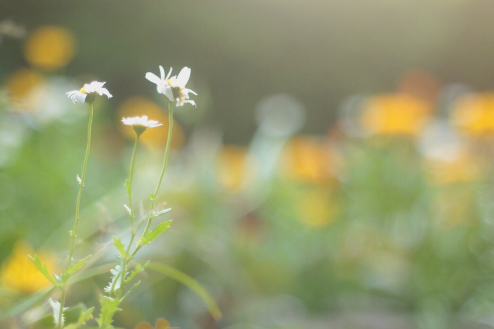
- range to the wildflower plant at column 146, row 235 (cm): 32.4
- depth at the green stem at column 132, row 221 (cm): 31.5
- distance camera to the small green leaflet at column 154, row 232 (cm): 30.8
- distance from camera to the thin plant stem at column 78, row 209 (cm): 31.2
